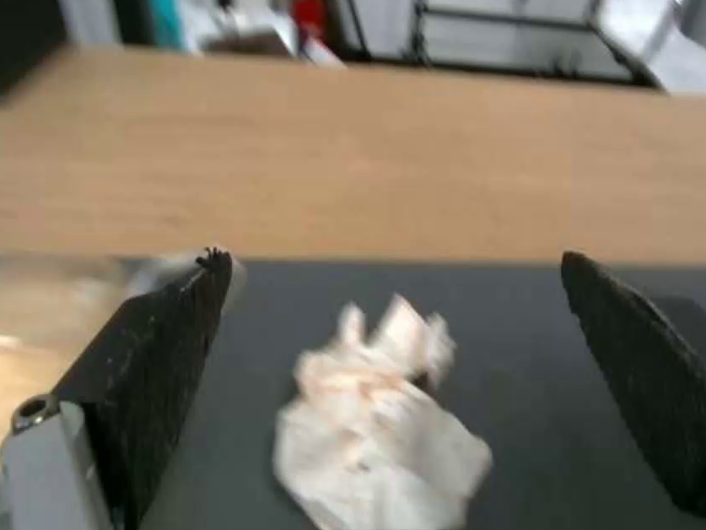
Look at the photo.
If I'm looking through this camera, how far away is the crumpled tissue located at (377, 431) (cm)? Roughly is fine.
Answer: ~17 centimetres
whether point (319, 300) is farther from the viewer than point (162, 459)
(Y/N)
Answer: Y
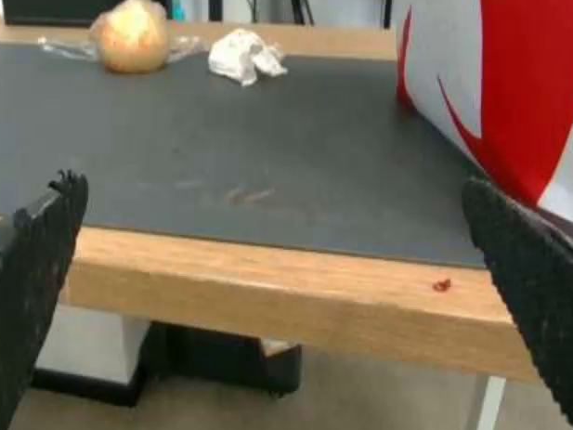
If I'm looking through this camera, how far away is the crumpled white tissue located at (243, 56) (cm)? Roughly is fine.
Answer: ~48 centimetres
whether point (148, 69) is farther from the viewer than the takeout bag located at (545, 14)
(Y/N)
Answer: Y
